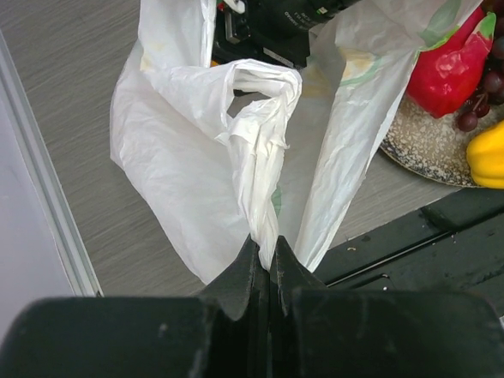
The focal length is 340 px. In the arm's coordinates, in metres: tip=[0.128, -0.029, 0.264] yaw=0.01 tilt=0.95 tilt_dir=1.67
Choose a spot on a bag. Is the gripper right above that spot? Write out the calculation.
Bag: at (269, 163)
Going straight down, the gripper lands at: (297, 227)
Gap right in the image ~ 0.002 m
Gap up in the image ~ 0.032 m
Image right, in the arm's axes = (cos(yaw), sin(yaw)) = (cos(0.01), sin(0.01)) = (1.000, 0.010)
Image up, in the arm's axes = (-sin(yaw), cos(yaw)) = (-0.010, 1.000)
Move = gap right * image right + gap up * image up = 0.002 * (1.000, 0.010) + 0.032 * (-0.010, 1.000) = (0.002, 0.032) m
Target = tip + move = (0.128, -0.029) + (0.002, 0.032) = (0.130, 0.003) m
Length of the move = sqrt(0.002**2 + 0.032**2) = 0.032 m
Lined up (within 0.02 m)? 0.032 >= 0.02, so no
